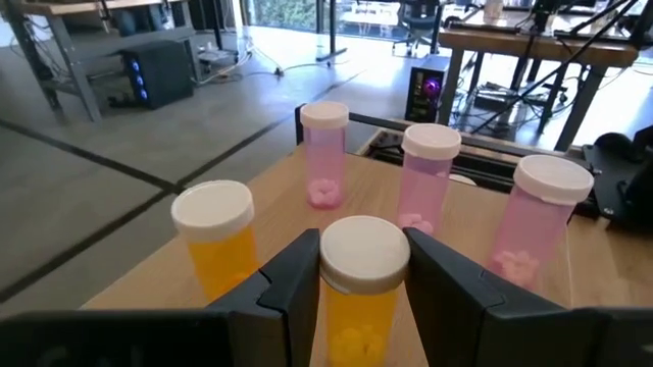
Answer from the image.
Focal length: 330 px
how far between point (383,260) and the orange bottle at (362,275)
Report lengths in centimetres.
0.8 centimeters

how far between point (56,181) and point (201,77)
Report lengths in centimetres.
176.0 centimeters

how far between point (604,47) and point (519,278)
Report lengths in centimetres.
164.9 centimeters

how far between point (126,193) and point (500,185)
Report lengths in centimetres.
193.5 centimeters

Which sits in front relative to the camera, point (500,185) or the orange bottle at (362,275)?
The orange bottle at (362,275)

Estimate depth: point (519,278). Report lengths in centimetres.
15.5 centimeters

